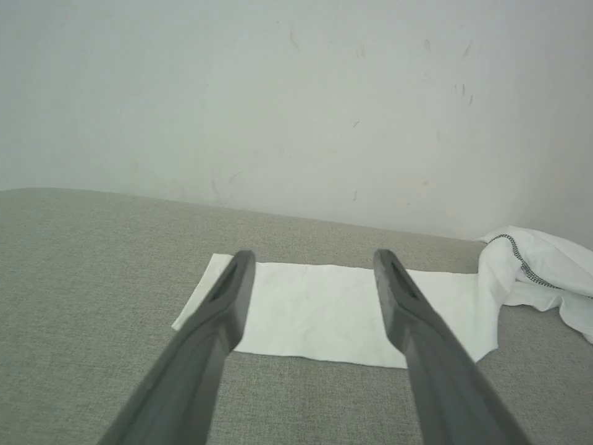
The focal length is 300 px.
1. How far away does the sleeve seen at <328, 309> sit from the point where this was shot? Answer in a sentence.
That's 26.0 centimetres.
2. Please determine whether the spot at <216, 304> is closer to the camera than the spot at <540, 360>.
yes
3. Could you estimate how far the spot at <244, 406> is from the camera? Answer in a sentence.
That's 18.8 centimetres.
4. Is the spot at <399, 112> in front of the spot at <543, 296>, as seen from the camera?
no
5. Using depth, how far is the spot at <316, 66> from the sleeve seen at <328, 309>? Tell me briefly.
About 36.6 centimetres apart.
